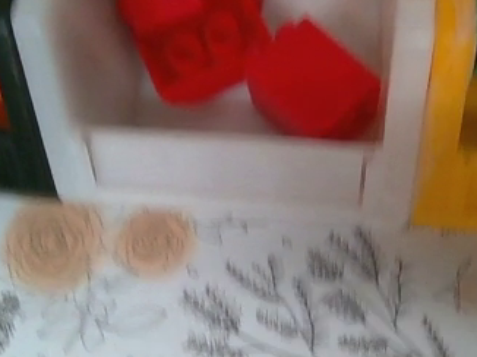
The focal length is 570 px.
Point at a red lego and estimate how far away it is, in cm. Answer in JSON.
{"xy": [308, 84], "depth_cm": 19.8}
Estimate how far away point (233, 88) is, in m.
0.230
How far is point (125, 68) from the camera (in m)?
0.217
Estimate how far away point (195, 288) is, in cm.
21.7
